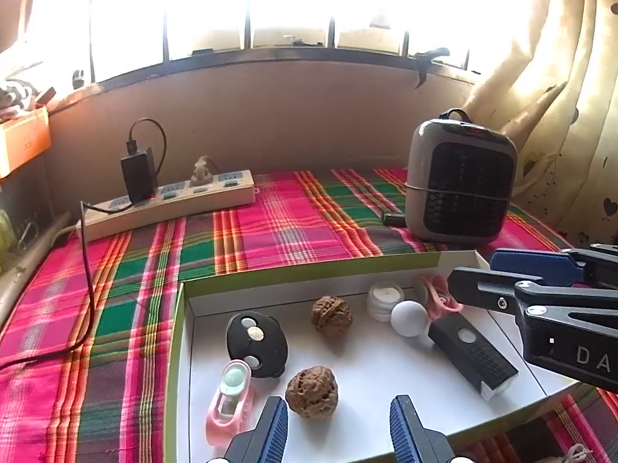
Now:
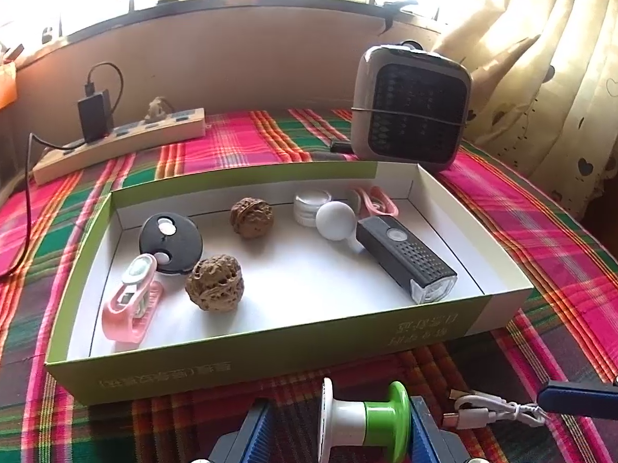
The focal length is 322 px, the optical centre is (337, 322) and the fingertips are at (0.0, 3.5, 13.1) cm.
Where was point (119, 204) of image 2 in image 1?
[191, 293]
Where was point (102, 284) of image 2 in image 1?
[187, 380]
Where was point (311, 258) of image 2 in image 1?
[389, 357]
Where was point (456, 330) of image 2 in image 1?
[516, 422]
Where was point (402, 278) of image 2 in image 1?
[472, 377]
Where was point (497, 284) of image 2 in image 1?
[555, 380]
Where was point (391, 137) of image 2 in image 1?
[445, 215]
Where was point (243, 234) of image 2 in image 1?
[325, 334]
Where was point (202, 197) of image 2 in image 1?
[277, 290]
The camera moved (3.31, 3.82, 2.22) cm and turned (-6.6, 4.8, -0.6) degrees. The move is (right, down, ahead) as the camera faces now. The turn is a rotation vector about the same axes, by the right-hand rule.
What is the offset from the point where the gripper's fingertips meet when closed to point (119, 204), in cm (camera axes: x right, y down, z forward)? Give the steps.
Same point in image 1: (191, 293)
Lens distortion: too large to triangulate
Depth by eye ~ 17.8 cm
Right of the camera ~ -15.4 cm
Down from the camera ~ -8.4 cm
Offset = (right, down, depth) - fingertips = (-15.4, -8.4, 17.8) - (0.0, 3.5, 13.1) = (-15.4, -11.9, 4.7) cm
Between the fingers? no
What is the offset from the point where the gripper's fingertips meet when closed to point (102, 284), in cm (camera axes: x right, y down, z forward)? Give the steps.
Same point in image 1: (187, 380)
Lens distortion: too large to triangulate
Depth by eye ~ 15.5 cm
Right of the camera ~ -14.1 cm
Down from the camera ~ -2.3 cm
Offset = (right, down, depth) - fingertips = (-14.1, -2.3, 15.5) - (0.0, 3.5, 13.1) = (-14.1, -5.8, 2.4) cm
Between the fingers? no
